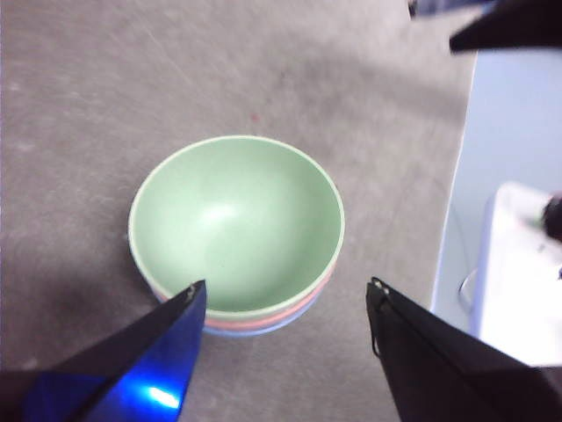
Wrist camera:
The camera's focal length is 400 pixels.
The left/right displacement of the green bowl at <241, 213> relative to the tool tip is 1.7 in left.
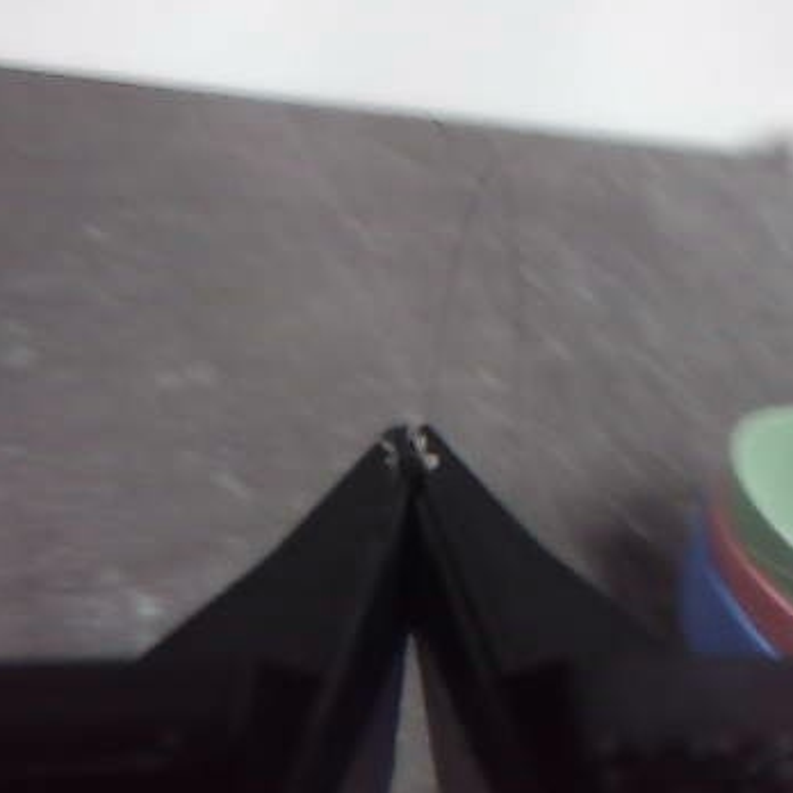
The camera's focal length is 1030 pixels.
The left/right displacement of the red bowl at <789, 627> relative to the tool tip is 5.3 in right.
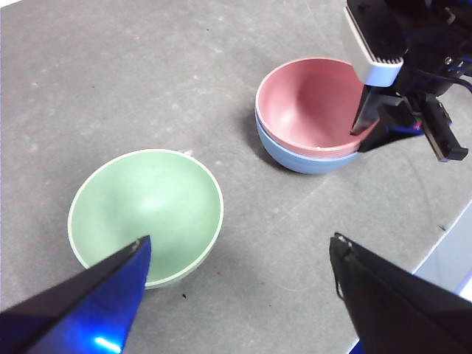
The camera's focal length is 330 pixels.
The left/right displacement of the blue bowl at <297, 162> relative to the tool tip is 2.6 in right.
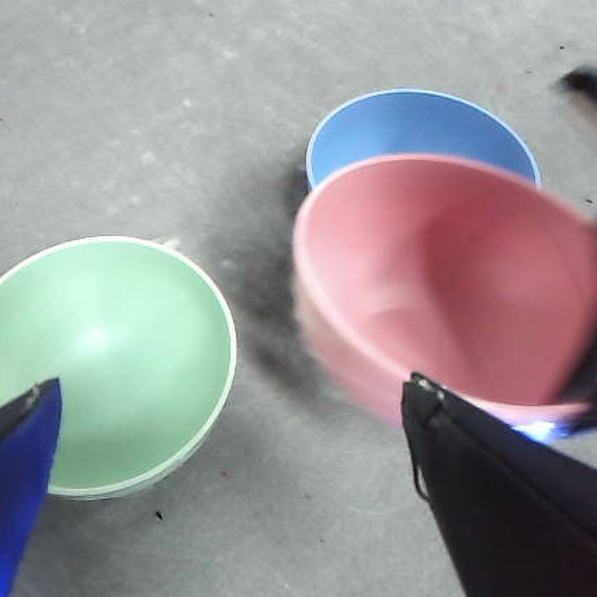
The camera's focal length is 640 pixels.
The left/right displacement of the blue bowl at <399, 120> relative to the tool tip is 5.0 in right.
